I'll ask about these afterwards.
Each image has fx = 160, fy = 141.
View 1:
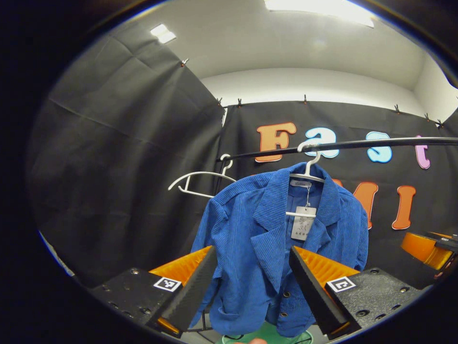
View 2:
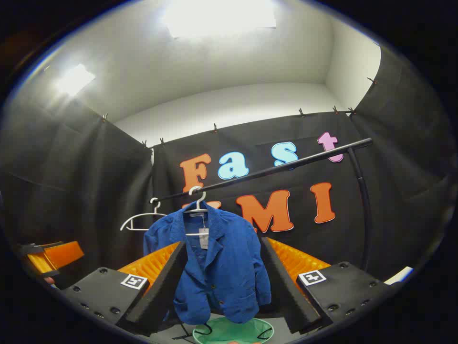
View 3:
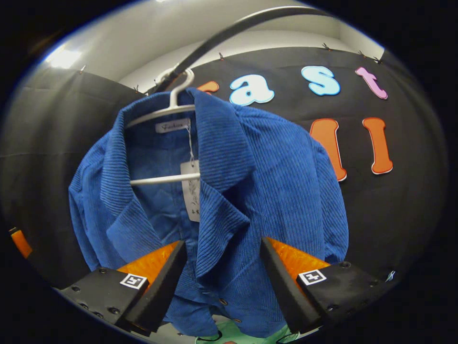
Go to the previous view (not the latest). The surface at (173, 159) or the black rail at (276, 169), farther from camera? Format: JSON {"result": "surface at (173, 159)"}
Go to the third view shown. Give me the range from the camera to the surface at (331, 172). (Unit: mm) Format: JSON {"result_mm": 166}
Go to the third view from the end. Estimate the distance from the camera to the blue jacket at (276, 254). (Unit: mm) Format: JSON {"result_mm": 266}
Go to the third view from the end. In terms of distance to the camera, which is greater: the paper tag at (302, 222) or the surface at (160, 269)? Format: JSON {"result": "paper tag at (302, 222)"}
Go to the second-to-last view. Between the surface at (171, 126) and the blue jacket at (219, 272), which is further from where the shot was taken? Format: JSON {"result": "surface at (171, 126)"}
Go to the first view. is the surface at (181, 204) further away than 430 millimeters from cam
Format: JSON {"result": true}
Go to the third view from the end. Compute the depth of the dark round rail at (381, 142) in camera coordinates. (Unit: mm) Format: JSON {"result_mm": 186}
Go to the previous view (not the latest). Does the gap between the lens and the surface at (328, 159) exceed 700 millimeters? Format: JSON {"result": true}
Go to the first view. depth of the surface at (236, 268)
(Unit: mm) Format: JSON {"result_mm": 260}
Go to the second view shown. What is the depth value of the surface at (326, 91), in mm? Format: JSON {"result_mm": 1865}
